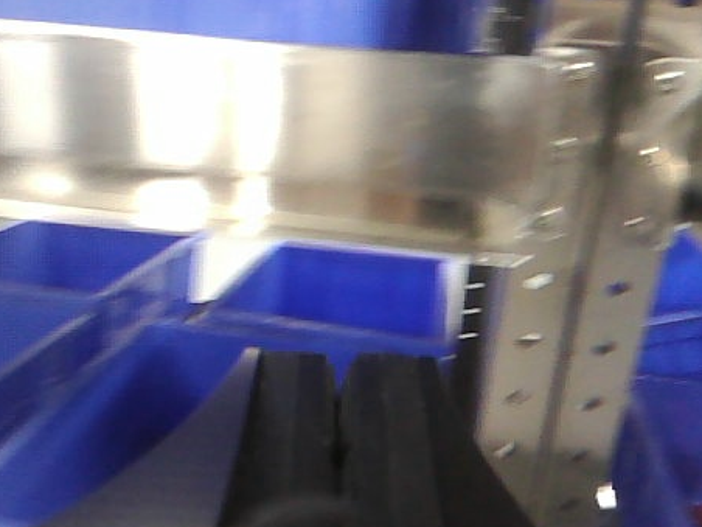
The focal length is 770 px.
Which is at less depth: the point at (606, 398) or the point at (219, 100)?
Answer: the point at (219, 100)
Not the pixel distance, the real one: how far is the point at (617, 191) from the point at (348, 443)?
Answer: 44.0 cm
Find the depth of the point at (331, 241).
Answer: 40.9 cm
how far is it the point at (261, 117) to the point at (331, 241)
Answer: 7.7 cm
What's the distance to the point at (166, 471) from the camera position?
Answer: 8.0 cm
Has the point at (348, 443) got more than 20 cm of space between it and the camera? Answer yes or no.
Answer: no
